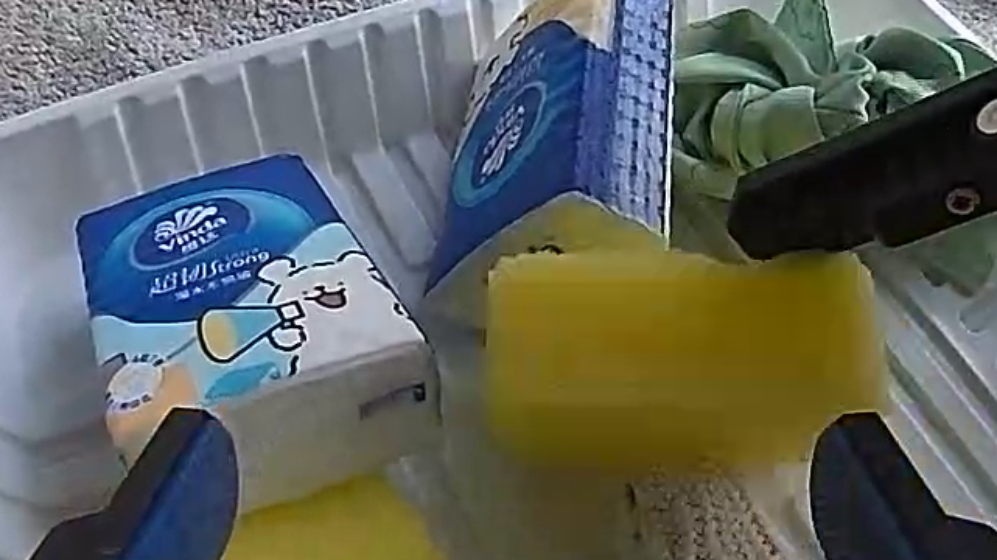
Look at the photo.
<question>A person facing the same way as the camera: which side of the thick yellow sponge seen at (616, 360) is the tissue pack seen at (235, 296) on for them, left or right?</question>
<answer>left</answer>
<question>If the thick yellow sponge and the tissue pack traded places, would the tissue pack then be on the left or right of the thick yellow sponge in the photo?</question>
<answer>right</answer>
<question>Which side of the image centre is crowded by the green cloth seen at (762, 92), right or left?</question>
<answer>right</answer>
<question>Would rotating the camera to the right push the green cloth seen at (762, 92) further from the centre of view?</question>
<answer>no</answer>
